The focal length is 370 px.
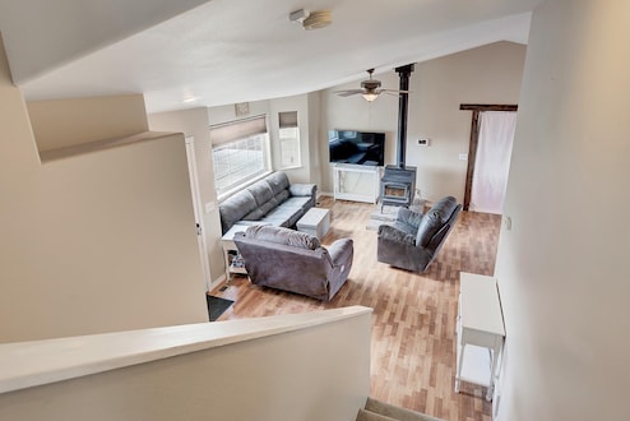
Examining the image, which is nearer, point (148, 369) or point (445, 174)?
point (148, 369)

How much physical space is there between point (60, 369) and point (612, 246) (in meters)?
1.50

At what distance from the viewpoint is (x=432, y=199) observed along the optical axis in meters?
8.01

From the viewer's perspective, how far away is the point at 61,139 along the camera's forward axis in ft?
5.98

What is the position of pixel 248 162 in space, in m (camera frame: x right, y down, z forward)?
(-1.31, -0.94, 7.20)

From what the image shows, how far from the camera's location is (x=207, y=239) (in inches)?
201

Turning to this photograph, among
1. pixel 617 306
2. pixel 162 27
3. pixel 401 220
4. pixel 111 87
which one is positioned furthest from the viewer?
pixel 401 220

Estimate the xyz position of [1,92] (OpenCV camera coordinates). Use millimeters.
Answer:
(-1056, -399, 1222)

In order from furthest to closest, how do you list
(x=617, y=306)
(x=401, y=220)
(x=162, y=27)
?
1. (x=401, y=220)
2. (x=617, y=306)
3. (x=162, y=27)

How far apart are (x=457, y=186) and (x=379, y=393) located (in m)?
5.25

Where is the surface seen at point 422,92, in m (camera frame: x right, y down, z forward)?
(2.13, -2.34, 7.39)

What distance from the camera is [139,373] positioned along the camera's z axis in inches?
28.4

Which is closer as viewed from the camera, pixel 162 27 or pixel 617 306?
pixel 162 27

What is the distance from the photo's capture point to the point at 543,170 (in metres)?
2.21

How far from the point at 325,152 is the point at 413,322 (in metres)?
4.81

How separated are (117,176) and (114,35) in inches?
35.6

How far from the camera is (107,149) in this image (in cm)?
169

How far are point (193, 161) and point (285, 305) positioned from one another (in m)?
2.23

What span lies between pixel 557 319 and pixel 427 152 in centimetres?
642

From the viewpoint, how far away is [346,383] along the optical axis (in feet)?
8.11

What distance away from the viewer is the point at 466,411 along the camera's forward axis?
3488 mm

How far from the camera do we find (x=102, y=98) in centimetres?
200

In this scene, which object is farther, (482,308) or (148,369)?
(482,308)
